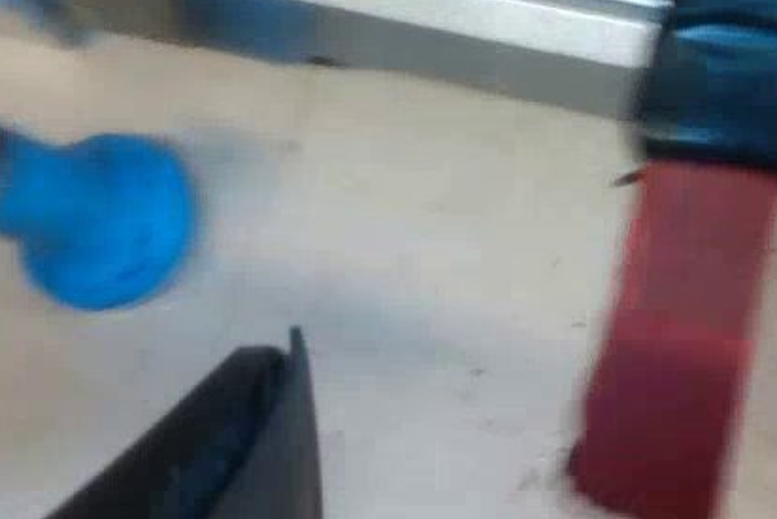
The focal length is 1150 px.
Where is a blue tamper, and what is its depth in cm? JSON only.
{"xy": [93, 216], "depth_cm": 30.8}
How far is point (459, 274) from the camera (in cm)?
31.6
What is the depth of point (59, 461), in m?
0.32
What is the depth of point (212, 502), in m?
0.09
